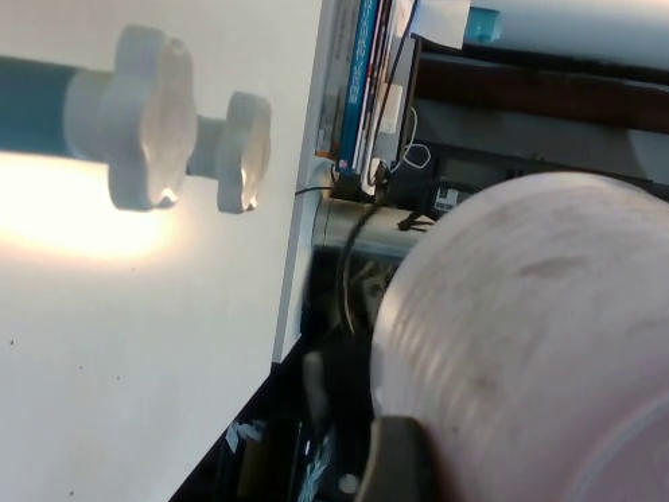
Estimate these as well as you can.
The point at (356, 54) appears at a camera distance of 102.0 centimeters.
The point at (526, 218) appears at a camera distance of 13.3 centimeters.
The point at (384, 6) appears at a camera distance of 102.0 centimeters.
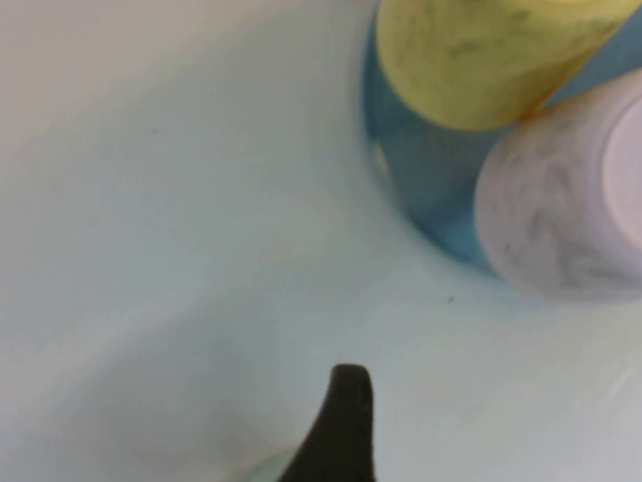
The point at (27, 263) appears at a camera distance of 33.6 centimeters.
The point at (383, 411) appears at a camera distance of 32.2 centimeters.
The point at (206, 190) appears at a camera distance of 32.8 centimeters.
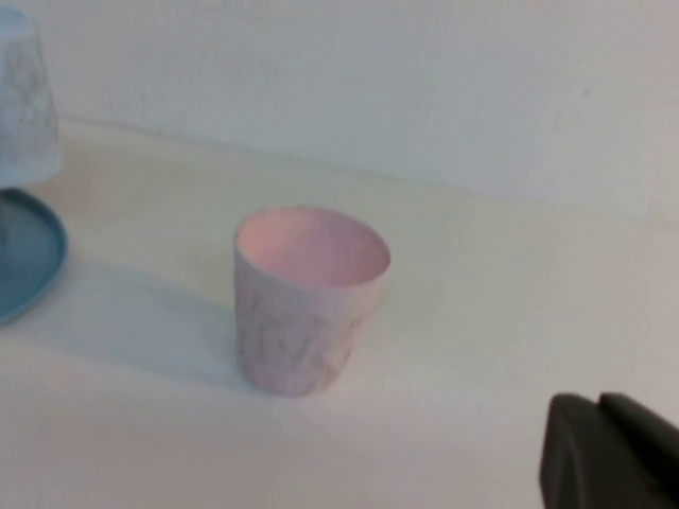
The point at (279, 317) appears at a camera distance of 29.2 centimeters.
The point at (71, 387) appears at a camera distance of 30.4 centimeters.
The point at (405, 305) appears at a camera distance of 40.7 centimeters.
